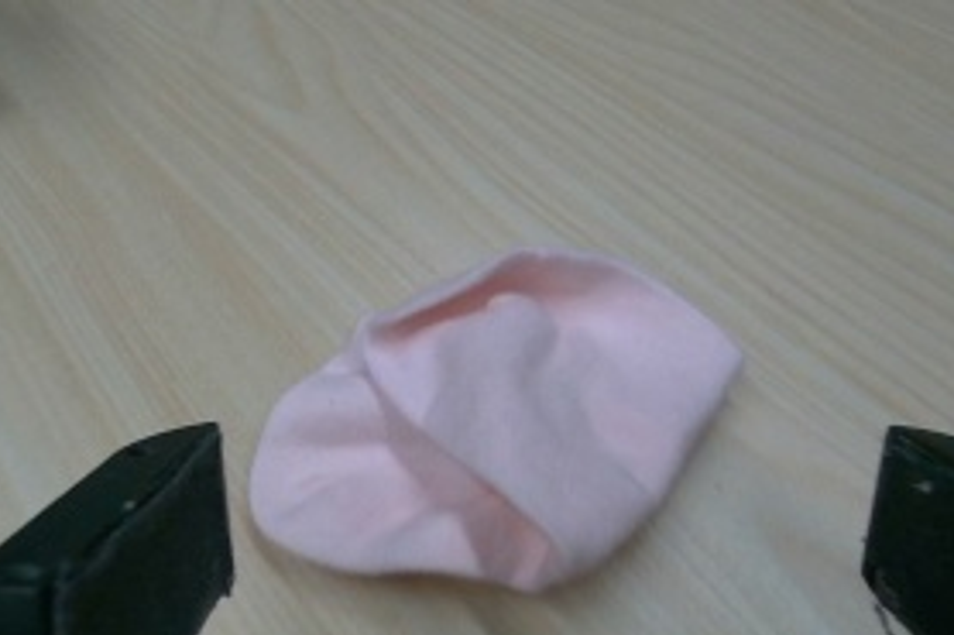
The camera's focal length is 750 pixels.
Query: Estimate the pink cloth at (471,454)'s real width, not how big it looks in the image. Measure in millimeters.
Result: around 101 mm
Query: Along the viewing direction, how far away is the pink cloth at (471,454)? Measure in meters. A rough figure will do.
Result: around 0.16 m
